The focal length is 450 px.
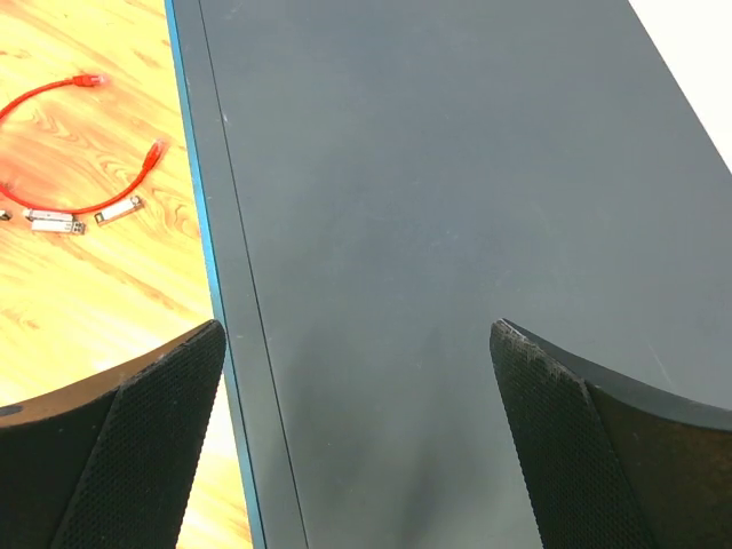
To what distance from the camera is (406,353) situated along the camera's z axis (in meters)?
0.20

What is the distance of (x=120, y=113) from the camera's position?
0.58 metres

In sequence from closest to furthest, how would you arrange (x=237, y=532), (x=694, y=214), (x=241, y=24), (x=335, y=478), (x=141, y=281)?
(x=335, y=478) < (x=694, y=214) < (x=241, y=24) < (x=237, y=532) < (x=141, y=281)

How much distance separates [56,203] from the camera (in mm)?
533

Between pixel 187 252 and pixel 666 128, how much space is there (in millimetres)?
477

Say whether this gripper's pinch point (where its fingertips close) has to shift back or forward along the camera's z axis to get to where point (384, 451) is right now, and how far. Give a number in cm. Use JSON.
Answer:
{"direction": "forward", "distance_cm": 3.7}

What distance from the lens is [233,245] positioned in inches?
8.30

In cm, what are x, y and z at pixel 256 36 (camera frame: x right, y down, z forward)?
(-6.0, -13.6, 25.3)

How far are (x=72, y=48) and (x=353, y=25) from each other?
54.9cm

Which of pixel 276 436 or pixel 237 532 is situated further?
pixel 237 532

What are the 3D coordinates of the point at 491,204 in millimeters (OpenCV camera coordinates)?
(67, -35, 227)

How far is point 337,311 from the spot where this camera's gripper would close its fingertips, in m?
0.06

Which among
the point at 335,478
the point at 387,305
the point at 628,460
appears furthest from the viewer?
the point at 387,305

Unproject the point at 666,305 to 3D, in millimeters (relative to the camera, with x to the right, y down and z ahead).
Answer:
(150, 16, 216)

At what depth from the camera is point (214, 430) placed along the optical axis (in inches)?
18.53

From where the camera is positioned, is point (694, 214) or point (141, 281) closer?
point (694, 214)

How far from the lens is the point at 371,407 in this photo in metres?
0.19

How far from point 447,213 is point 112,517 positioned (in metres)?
0.18

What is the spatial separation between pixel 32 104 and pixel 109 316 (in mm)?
314

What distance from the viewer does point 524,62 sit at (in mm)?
260

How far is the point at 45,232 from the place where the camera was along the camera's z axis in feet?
1.71

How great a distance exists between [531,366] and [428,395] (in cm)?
8.7

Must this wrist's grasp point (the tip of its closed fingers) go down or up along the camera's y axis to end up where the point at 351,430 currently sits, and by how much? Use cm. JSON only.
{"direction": "down", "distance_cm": 4.7}

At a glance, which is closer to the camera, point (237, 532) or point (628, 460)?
point (628, 460)

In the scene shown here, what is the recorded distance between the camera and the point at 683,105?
25.7cm

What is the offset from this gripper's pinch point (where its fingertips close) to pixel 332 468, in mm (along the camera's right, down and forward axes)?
(-11, 60, 33)

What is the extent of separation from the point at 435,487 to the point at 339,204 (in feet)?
0.45
